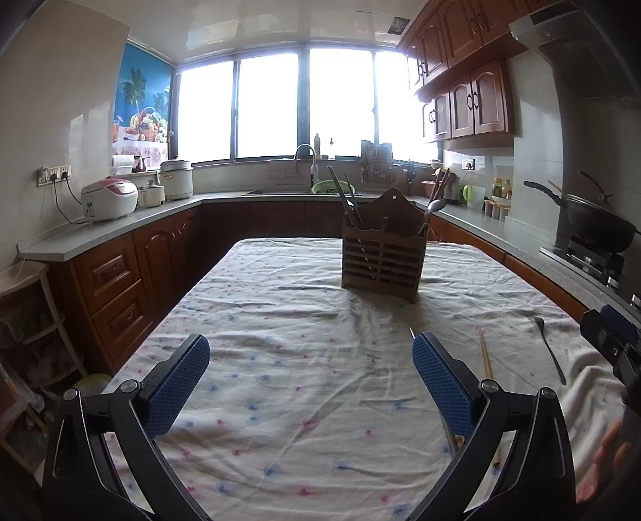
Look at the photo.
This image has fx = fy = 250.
The straight-line distance between the wooden slatted utensil holder seen at (x=383, y=253) and the wrinkled white cloth seen at (x=281, y=289) is 19.3 centimeters.
Measured point to point, the rice cooker seen at (x=109, y=198) and point (x=209, y=430) are 121.9 centimeters apart.
Looking through the camera, point (x=172, y=194) is about 153.5 centimeters away.
The segment joining point (x=113, y=174) and point (x=267, y=277) has a length of 156.2 centimeters.
Going straight from point (x=172, y=194) to point (x=204, y=152) covers 84.6 centimeters.
Comparing the wrinkled white cloth seen at (x=281, y=289) with point (x=204, y=152), the nearer to the camera is the wrinkled white cloth seen at (x=281, y=289).
